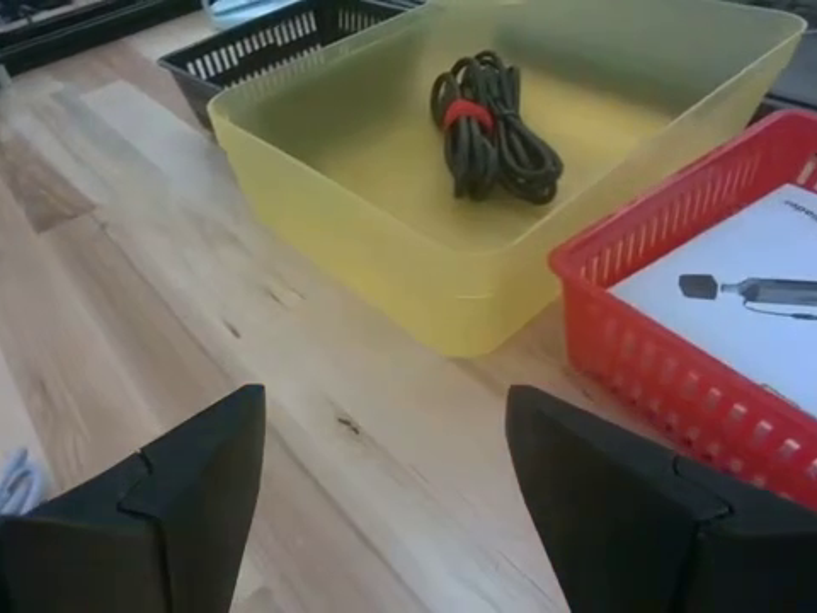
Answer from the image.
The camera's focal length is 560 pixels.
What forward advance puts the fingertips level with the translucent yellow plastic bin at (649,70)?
10.6 inches
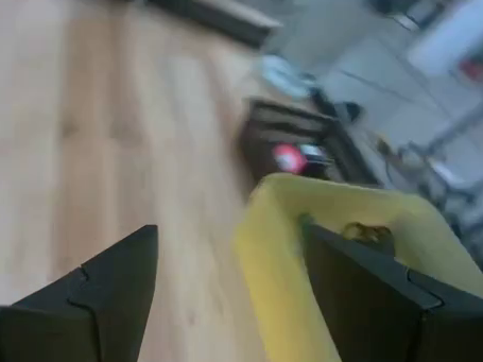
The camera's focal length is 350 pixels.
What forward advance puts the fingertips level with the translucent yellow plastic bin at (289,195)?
7.2 inches
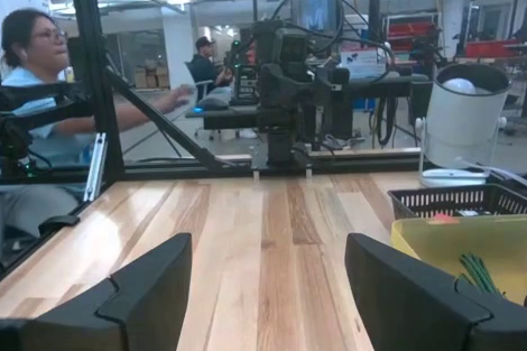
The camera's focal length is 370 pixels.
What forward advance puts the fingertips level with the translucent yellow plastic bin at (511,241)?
9.8 inches
